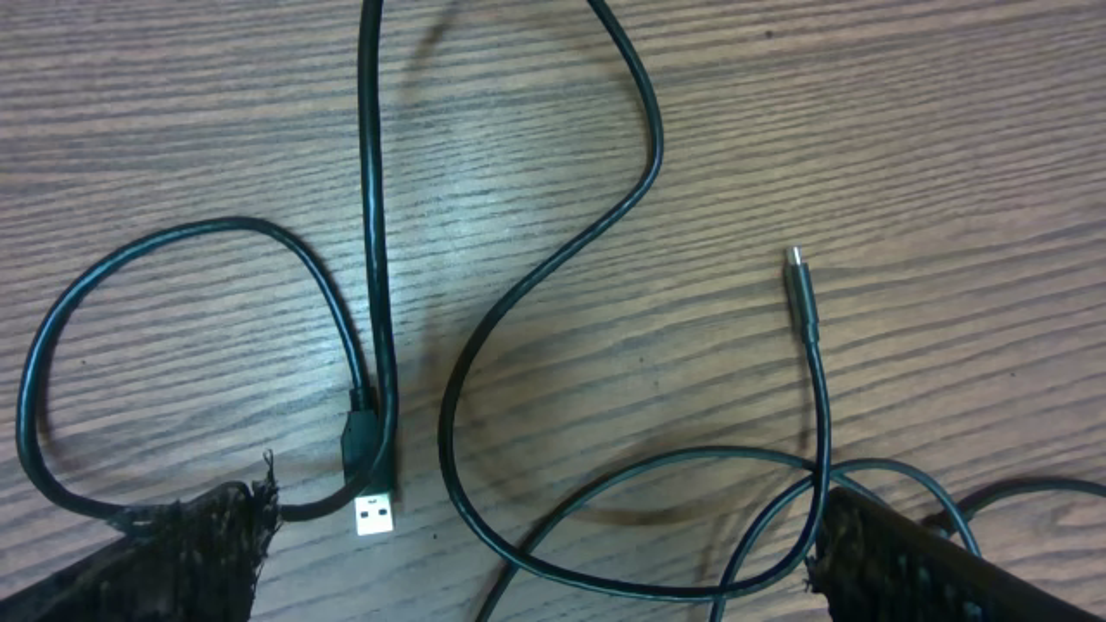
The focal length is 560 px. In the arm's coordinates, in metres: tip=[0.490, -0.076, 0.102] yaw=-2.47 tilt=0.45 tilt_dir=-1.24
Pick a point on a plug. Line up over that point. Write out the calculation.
Plug: pixel (374, 520)
Going straight down, the gripper lands at: (501, 404)
Gap right in the picture ≈ -0.042 m
Gap up in the picture ≈ -0.035 m
Picture right, in the arm's axes = (cos(yaw), sin(yaw)) = (cos(-2.47), sin(-2.47)) = (-0.783, -0.622)
Picture up, in the arm's axes = (-sin(yaw), cos(yaw)) = (0.622, -0.783)
Move = gap right * picture right + gap up * picture up = -0.042 * (-0.783, -0.622) + (-0.035) * (0.622, -0.783) = (0.011, 0.054) m
New position = tip + move = (0.490, -0.076) + (0.011, 0.054) = (0.501, -0.022) m
Length of the move = sqrt(0.011^2 + 0.054^2) = 0.055 m
Already lined up (within 0.02 m)? 0.055 >= 0.02, so no
